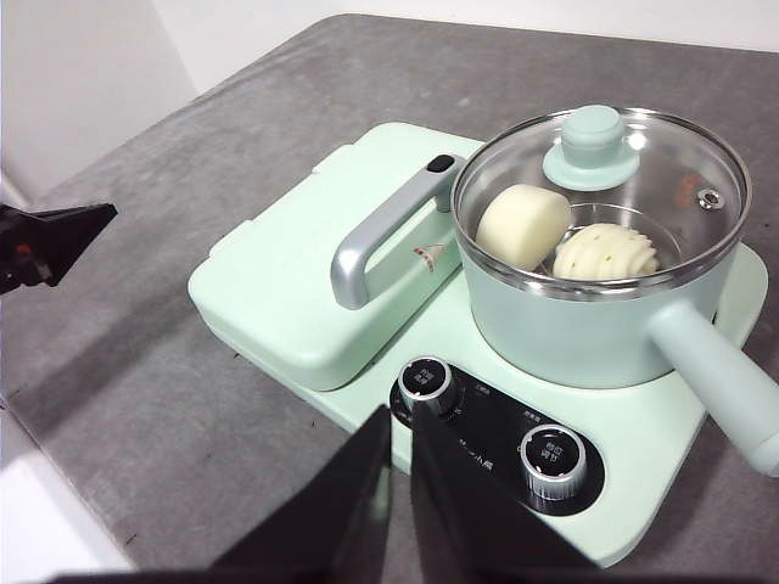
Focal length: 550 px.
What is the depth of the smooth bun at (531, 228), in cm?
34.7
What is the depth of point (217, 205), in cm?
64.7
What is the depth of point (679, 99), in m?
0.599
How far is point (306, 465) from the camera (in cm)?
39.1
